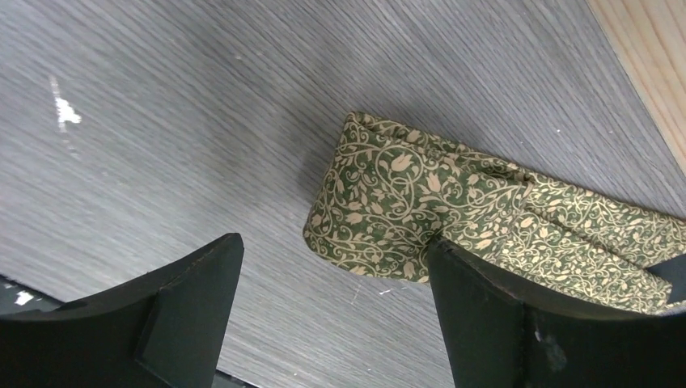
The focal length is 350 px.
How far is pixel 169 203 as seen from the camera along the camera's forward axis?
0.575 ft

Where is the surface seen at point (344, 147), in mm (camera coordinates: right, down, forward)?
(2, -20, 141)

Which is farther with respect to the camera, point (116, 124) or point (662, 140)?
point (662, 140)

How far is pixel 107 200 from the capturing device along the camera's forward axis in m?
0.170

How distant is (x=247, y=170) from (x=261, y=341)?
118 mm

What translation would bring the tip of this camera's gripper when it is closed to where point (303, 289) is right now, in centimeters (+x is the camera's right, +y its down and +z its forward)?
(-1.8, 3.7, 6.2)

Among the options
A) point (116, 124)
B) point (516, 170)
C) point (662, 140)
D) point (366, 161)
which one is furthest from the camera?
point (662, 140)

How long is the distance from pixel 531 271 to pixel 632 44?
131mm

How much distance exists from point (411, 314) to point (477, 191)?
124mm

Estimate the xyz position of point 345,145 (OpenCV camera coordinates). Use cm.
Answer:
(0.3, -2.1, 14.1)

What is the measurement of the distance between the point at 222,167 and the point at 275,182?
0.026 metres

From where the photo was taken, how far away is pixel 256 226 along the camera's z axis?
188 millimetres

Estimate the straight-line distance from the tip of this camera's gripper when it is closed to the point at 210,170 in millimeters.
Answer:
71

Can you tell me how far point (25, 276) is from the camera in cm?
18.2

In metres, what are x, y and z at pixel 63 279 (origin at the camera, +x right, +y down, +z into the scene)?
(-0.148, 0.044, 0.186)

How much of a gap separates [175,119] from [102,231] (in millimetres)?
73

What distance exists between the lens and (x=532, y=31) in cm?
16.2

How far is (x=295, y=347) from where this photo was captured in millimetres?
232

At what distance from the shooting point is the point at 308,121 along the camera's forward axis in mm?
167

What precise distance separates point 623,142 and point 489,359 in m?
0.179

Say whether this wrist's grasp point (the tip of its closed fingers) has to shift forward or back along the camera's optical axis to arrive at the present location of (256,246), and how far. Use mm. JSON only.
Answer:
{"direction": "forward", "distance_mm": 44}

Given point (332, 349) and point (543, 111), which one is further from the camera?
point (332, 349)

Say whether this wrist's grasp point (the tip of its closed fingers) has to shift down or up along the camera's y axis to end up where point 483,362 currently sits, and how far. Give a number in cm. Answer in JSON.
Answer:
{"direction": "down", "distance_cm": 2.5}

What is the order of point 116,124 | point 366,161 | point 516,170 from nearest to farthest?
point 366,161 → point 116,124 → point 516,170

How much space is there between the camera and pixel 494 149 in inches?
7.37

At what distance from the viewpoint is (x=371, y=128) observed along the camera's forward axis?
0.156 m

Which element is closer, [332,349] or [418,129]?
[418,129]
